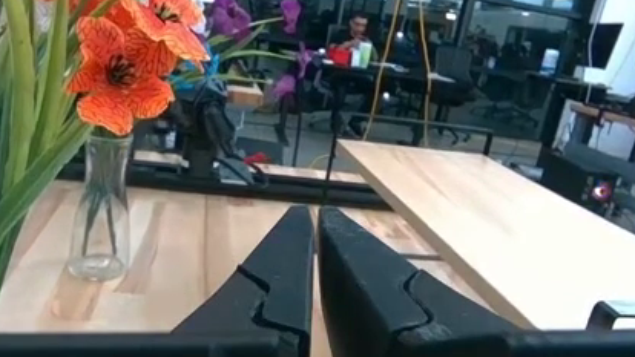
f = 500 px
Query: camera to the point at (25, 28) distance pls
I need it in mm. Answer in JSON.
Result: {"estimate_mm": 127}
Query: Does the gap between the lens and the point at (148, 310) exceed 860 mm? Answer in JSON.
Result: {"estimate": false}
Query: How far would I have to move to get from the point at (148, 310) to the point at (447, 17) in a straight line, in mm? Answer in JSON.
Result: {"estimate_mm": 4240}
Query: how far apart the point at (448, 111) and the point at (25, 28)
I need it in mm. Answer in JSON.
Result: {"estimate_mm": 4387}
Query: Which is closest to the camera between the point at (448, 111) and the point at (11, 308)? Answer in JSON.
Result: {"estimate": "point at (11, 308)"}
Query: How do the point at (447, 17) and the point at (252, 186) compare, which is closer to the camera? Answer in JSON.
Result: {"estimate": "point at (252, 186)"}
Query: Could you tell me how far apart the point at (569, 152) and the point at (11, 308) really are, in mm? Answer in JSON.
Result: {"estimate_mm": 3772}
